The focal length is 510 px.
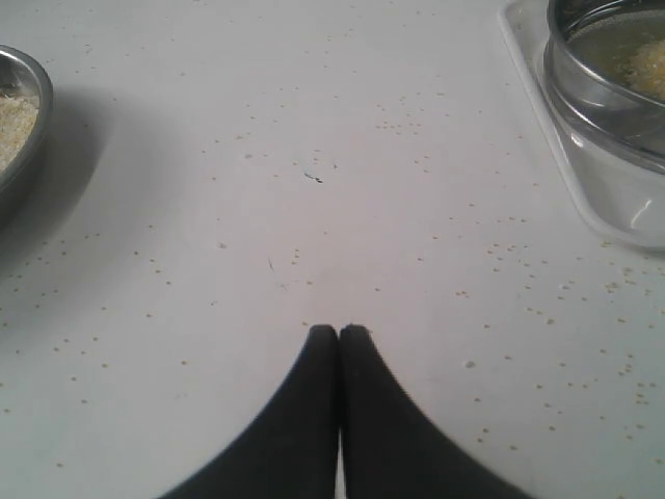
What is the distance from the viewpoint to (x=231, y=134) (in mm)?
355

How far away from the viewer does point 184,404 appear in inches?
9.15

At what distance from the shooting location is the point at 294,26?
0.444 meters

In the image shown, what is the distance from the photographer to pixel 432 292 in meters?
0.263

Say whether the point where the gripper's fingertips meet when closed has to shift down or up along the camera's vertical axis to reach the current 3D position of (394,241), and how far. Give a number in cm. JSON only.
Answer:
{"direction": "up", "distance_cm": 2.3}

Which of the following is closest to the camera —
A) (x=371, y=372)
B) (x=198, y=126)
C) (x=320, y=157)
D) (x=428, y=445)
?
(x=428, y=445)

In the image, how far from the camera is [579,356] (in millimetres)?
236

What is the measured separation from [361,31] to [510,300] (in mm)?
274

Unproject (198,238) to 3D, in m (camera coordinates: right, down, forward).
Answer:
(-0.076, 0.007, 0.296)

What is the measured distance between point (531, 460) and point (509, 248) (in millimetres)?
109

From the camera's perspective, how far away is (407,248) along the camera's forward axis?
28.2 centimetres

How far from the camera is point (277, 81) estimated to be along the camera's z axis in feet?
1.289

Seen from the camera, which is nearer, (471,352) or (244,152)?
(471,352)

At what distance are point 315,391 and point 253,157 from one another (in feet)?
0.877

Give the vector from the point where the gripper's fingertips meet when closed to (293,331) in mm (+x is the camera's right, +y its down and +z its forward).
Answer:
(-20, 20, 134)

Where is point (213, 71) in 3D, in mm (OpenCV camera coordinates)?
(-93, -123, 406)

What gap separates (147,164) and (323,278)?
0.152m

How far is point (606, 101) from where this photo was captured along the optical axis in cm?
30.5

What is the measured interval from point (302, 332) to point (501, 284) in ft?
0.343

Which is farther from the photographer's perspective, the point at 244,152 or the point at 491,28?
the point at 491,28

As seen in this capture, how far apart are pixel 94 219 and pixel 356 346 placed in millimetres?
256

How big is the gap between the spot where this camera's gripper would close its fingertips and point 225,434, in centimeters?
12.8

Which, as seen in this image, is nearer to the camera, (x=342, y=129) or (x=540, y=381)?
(x=540, y=381)

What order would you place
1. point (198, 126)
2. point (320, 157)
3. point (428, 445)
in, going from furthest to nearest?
1. point (198, 126)
2. point (320, 157)
3. point (428, 445)

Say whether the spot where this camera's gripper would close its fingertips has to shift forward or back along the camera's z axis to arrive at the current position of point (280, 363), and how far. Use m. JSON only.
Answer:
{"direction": "forward", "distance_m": 0.123}

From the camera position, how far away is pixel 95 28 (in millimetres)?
459

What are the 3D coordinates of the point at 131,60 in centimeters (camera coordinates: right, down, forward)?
(-16.4, -13.6, 42.3)
